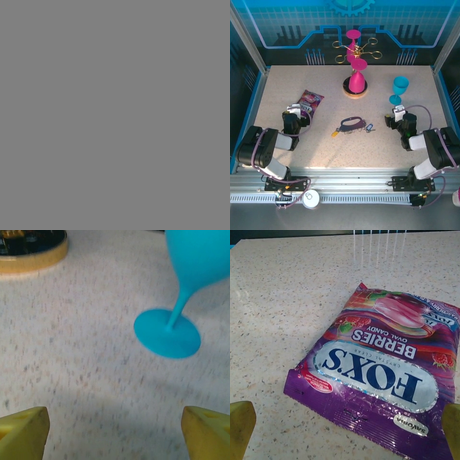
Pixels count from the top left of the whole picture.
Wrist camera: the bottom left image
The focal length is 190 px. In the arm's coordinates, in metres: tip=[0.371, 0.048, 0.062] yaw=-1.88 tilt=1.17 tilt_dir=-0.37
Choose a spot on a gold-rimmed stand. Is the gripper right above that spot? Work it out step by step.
Gold-rimmed stand: pixel (11, 254)
Going straight down, the gripper lands at: (105, 443)
Error right in the image ≈ -0.127 m
Error up in the image ≈ 0.208 m
Image right, in the arm's axes = (cos(yaw), sin(yaw)) = (cos(-1.88), sin(-1.88)) = (-0.304, -0.953)
Image up, in the arm's axes = (-sin(yaw), cos(yaw)) = (0.953, -0.304)
Move = error right · image right + error up · image up = -0.127 · (-0.304, -0.953) + 0.208 · (0.953, -0.304) = (0.237, 0.058) m
Target = tip + move = (0.371, 0.048) + (0.237, 0.058) = (0.608, 0.106) m
Length of the move = √(0.237² + 0.058²) = 0.244 m
Lined up (within 0.02 m)? 0.244 ≥ 0.02, so no
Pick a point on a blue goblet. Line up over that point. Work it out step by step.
Blue goblet: pixel (169, 333)
Going straight down, the gripper lands at: (105, 443)
Error right in the image ≈ 0.066 m
Error up in the image ≈ 0.109 m
Image right, in the arm's axes = (cos(yaw), sin(yaw)) = (cos(-1.88), sin(-1.88)) = (-0.304, -0.953)
Image up, in the arm's axes = (-sin(yaw), cos(yaw)) = (0.953, -0.304)
Move = error right · image right + error up · image up = 0.066 · (-0.304, -0.953) + 0.109 · (0.953, -0.304) = (0.084, -0.096) m
Target = tip + move = (0.371, 0.048) + (0.084, -0.096) = (0.455, -0.048) m
Length of the move = √(0.084² + (-0.096)²) = 0.128 m
Lined up already (within 0.02 m)? 0.128 ≥ 0.02, so no
